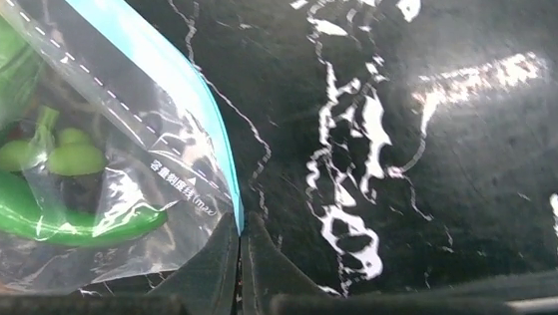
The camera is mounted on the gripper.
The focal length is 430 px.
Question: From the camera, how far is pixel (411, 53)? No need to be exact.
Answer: 19 cm

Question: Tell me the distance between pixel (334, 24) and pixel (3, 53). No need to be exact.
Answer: 14 cm

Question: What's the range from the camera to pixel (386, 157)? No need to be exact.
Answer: 20 cm

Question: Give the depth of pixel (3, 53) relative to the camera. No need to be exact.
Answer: 18 cm

